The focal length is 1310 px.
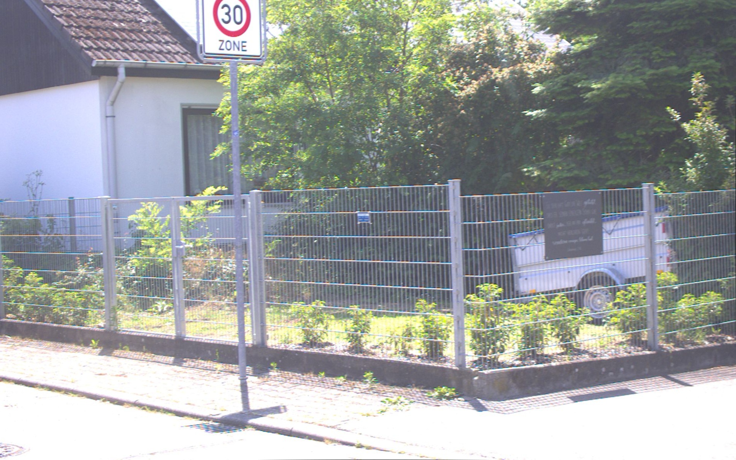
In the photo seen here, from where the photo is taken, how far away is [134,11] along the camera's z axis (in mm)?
20722

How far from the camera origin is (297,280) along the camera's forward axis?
1758 centimetres

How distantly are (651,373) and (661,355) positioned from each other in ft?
1.31

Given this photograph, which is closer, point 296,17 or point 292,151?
point 296,17

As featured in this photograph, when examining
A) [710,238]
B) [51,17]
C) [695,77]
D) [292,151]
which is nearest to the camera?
[710,238]

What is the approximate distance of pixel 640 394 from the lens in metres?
10.3

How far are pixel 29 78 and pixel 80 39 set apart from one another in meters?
2.07

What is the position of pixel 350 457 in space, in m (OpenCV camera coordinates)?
(-0.10, 1.46, 8.30)

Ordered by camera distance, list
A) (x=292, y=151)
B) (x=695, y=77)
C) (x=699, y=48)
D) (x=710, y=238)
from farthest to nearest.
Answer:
(x=292, y=151) → (x=699, y=48) → (x=695, y=77) → (x=710, y=238)

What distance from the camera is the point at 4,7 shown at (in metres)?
21.5

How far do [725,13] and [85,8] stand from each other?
32.4 ft

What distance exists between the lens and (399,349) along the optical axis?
1160 cm

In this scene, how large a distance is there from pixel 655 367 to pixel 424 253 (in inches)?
290

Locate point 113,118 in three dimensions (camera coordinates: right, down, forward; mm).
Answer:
(-3716, -1568, 19348)

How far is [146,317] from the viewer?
15.9 m

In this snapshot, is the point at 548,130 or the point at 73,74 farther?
the point at 73,74

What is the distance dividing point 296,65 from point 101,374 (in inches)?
255

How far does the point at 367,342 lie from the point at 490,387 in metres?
1.87

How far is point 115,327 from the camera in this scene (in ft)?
46.6

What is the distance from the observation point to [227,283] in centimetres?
1684

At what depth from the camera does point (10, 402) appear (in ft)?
36.2

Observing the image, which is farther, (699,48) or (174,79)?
(174,79)

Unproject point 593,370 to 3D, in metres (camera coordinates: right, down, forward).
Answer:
(1.81, 1.15, 10.41)
